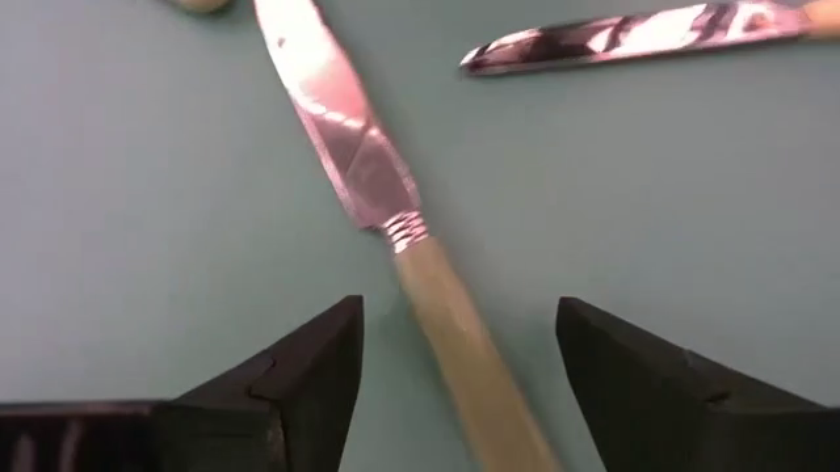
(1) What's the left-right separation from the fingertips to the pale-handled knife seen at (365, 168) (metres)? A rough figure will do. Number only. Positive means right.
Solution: -0.03
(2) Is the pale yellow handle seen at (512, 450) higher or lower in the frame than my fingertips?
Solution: lower
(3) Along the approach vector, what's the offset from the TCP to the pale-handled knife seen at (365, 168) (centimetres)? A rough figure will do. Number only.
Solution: 2
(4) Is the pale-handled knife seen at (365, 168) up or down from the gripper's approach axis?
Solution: up
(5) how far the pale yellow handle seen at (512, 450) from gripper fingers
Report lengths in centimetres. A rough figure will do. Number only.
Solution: 4
